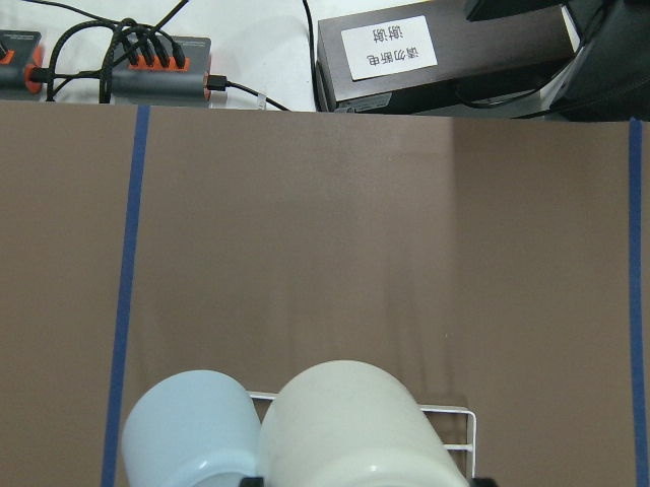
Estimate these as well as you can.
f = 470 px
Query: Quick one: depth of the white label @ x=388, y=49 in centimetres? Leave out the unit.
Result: 42.9
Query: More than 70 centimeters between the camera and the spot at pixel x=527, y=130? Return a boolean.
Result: false
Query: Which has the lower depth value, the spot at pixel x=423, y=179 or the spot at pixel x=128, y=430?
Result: spot at pixel x=128, y=430
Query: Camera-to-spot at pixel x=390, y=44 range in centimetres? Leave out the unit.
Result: 43.0
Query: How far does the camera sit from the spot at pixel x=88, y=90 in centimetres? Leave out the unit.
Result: 48.0
